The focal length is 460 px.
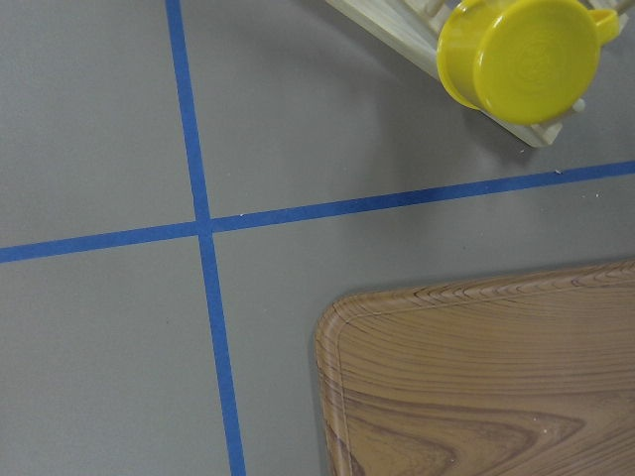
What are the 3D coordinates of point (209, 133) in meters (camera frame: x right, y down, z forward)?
(-0.076, -0.075, 0.324)

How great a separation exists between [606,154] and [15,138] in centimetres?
42.8

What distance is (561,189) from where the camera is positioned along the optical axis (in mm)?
345

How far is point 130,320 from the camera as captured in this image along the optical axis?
0.313 m

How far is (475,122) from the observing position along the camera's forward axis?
0.342 metres

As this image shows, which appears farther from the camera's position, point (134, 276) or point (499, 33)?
point (134, 276)

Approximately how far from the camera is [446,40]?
11.41 inches

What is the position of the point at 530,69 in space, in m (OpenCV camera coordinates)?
(0.112, -0.089, 0.242)

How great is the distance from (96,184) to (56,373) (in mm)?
130

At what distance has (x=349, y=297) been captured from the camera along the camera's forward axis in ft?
1.048

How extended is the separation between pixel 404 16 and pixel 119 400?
0.318 m

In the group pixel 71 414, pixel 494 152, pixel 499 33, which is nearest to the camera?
pixel 499 33

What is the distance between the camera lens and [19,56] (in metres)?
0.314

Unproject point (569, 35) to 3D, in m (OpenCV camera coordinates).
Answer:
(0.128, -0.105, 0.234)

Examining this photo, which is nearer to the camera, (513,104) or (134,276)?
(513,104)

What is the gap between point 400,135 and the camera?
1.102ft

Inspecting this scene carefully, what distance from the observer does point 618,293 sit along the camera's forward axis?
330 millimetres

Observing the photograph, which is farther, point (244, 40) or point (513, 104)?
point (244, 40)

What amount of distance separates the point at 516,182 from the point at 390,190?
9.6 cm

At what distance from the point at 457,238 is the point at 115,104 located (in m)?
0.260

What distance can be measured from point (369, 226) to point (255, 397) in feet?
0.471

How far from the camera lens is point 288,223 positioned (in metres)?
0.326

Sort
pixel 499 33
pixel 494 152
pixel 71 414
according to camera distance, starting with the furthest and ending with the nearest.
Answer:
pixel 494 152, pixel 71 414, pixel 499 33
